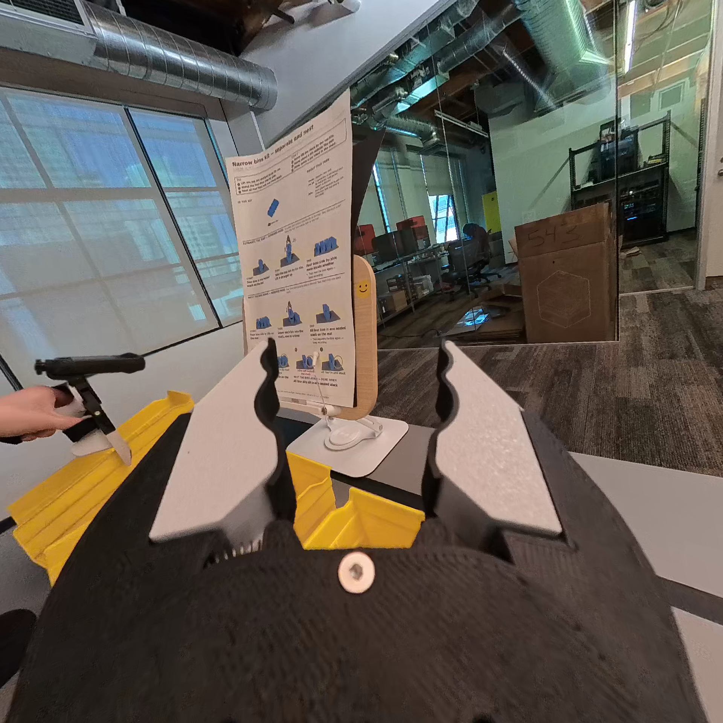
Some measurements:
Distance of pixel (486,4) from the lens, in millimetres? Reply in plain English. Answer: Seen from the camera, pixel (486,4) lies at a depth of 2963 millimetres.
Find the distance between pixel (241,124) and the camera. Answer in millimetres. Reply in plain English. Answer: In this image, the depth of pixel (241,124) is roughly 3125 millimetres.
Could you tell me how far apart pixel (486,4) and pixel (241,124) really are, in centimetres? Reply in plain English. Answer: In the real scene, pixel (486,4) and pixel (241,124) are separated by 267.4 centimetres, point to point.
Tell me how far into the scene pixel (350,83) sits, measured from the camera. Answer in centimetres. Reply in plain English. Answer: Pixel (350,83) is at a depth of 250.2 centimetres.
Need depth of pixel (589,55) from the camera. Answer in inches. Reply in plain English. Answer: In this image, the depth of pixel (589,55) is roughly 165.3 inches.
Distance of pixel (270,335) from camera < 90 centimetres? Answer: yes
